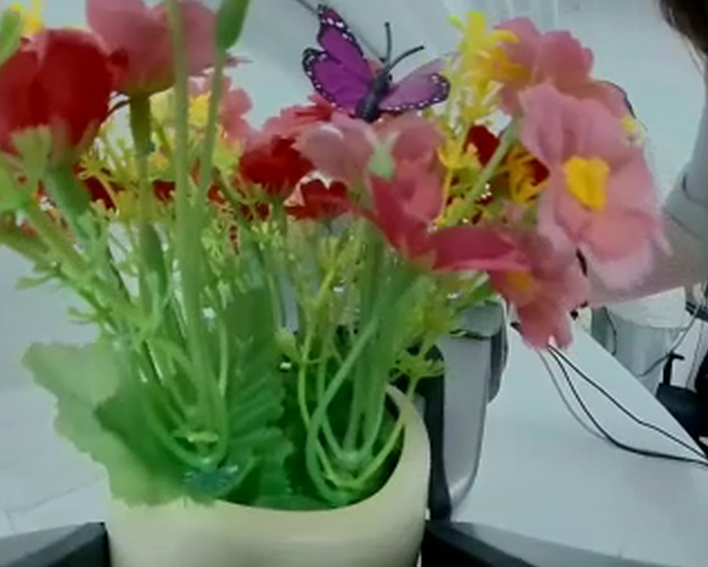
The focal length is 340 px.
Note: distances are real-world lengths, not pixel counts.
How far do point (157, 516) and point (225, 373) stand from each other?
0.113 feet

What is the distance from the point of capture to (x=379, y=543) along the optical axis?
2.35 inches

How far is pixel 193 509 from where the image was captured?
0.168ft

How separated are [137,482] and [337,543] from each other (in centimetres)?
4.4

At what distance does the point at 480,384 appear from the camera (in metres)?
0.152

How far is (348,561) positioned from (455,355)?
0.395 feet

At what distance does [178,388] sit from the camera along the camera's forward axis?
0.205 ft

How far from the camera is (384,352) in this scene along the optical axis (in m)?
0.084

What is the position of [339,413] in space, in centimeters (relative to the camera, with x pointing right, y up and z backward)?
(-0.3, -3.2, -8.0)

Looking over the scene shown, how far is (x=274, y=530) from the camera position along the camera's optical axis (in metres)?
0.052

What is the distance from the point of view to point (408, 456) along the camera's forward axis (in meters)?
0.081

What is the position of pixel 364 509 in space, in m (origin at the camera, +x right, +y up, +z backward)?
(0.004, -0.048, -0.063)

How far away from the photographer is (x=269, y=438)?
65 millimetres

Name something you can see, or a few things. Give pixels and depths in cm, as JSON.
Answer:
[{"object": "cream pot", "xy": [265, 545], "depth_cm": 5.0}]
